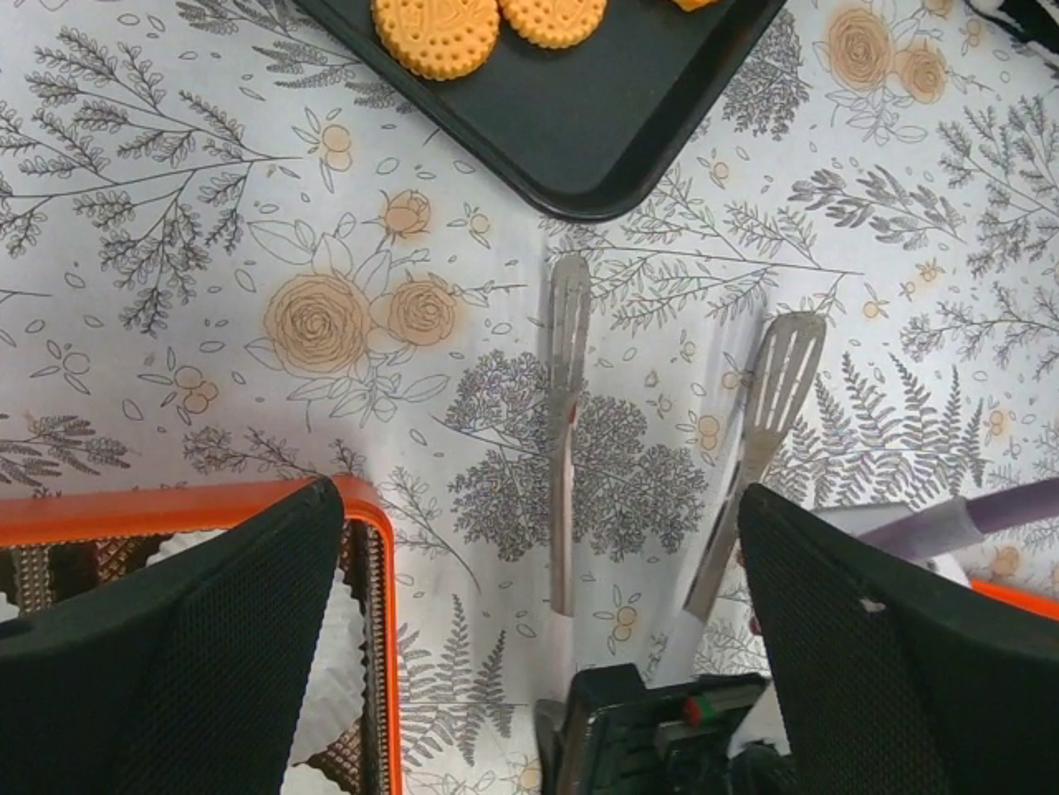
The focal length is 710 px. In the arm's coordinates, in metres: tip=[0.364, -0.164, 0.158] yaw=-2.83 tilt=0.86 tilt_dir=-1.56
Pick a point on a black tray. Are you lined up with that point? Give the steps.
Black tray: at (576, 120)
Where the gripper would land, going straight down: (428, 429)
Gap right in the image ≈ 0.063 m
Gap up in the image ≈ 0.130 m
Image right, in the arm's axes = (cos(yaw), sin(yaw)) = (cos(-2.83), sin(-2.83)) = (-0.952, -0.307)
Image up, in the arm's axes = (-sin(yaw), cos(yaw)) = (0.307, -0.952)
Move = gap right · image right + gap up · image up = 0.063 · (-0.952, -0.307) + 0.130 · (0.307, -0.952) = (-0.020, -0.143) m
Target = tip + move = (0.364, -0.164) + (-0.020, -0.143) = (0.344, -0.307) m
Length of the move = √((-0.020)² + (-0.143)²) = 0.144 m
Lined up (within 0.02 m)? 0.144 ≥ 0.02, so no
